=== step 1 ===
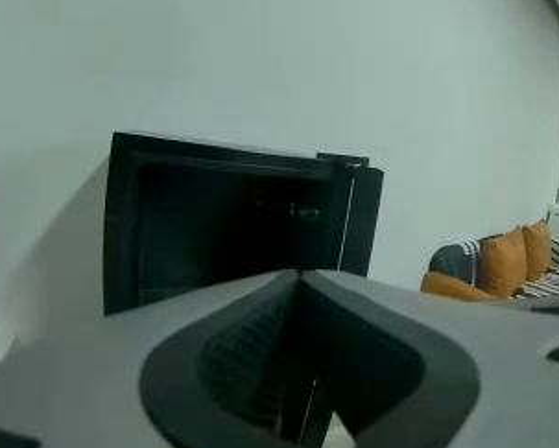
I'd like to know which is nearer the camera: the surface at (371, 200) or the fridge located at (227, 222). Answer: surface at (371, 200)
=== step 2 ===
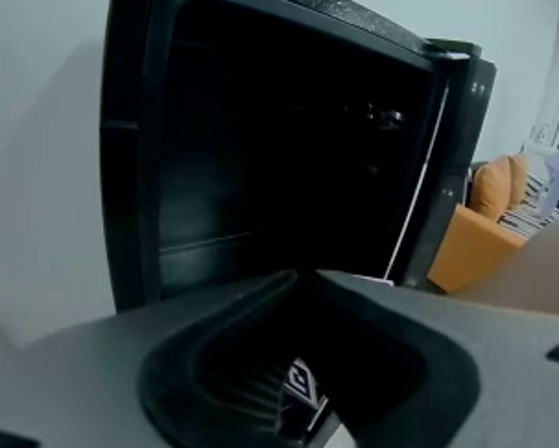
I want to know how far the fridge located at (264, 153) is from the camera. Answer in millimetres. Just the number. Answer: 555
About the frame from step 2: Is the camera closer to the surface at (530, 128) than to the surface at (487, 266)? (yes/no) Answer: no
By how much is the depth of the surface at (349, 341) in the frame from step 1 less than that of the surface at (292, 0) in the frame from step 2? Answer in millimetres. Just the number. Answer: 59
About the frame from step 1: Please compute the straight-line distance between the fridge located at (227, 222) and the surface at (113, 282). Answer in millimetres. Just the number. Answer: 386
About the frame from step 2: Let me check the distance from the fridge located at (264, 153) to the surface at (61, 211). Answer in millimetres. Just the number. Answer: 444
